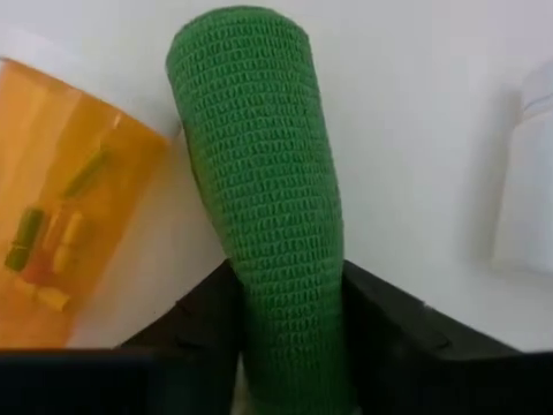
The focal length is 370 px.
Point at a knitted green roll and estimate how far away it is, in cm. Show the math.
Pixel: (241, 68)
Edge pixels: (215, 225), (339, 199)
Apparent size = sqrt((339 - 215)**2 + (225 - 199)**2) = 127 px
Actual size ~ 3.0 cm
Distance = focal length * actual size / apparent size = 370 * 3.0 / 127 = 8.7 cm
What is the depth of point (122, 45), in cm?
12.6
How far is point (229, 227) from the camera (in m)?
0.085
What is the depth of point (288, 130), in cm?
8.4
